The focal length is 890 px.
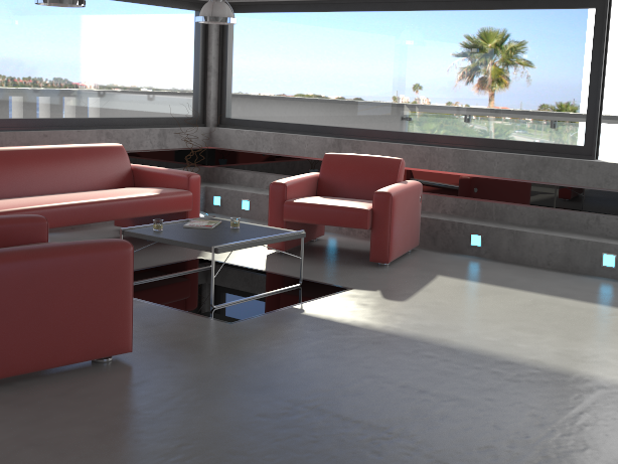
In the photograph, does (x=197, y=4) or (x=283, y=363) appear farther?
(x=197, y=4)

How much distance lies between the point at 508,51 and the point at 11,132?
488cm

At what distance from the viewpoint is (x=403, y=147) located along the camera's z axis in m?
9.24

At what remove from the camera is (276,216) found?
805 centimetres

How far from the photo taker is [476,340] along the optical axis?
563 cm

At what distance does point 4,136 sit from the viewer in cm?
856

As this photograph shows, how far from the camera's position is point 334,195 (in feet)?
28.2

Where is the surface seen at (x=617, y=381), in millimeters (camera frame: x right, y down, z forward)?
(1708, 829, 4945)

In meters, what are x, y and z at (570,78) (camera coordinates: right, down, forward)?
(2.45, -1.44, 8.29)

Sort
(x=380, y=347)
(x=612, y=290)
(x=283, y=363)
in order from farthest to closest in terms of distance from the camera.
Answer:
(x=612, y=290), (x=380, y=347), (x=283, y=363)

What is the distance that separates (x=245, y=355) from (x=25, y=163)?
3655 millimetres

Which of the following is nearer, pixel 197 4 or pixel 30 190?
pixel 30 190

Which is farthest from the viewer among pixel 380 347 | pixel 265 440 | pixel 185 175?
pixel 185 175

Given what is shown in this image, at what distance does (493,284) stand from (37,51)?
5042 millimetres

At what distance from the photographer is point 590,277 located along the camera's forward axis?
770 cm

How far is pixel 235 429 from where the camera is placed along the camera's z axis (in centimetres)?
407

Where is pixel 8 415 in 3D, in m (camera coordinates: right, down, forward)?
(-1.38, 0.84, 4.13)

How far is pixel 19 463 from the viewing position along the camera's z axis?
364cm

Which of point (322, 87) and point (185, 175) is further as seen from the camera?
point (322, 87)

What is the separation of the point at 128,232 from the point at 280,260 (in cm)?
170

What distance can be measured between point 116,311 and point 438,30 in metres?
5.42

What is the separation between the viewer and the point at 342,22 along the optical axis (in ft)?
32.0

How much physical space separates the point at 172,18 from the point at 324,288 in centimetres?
479
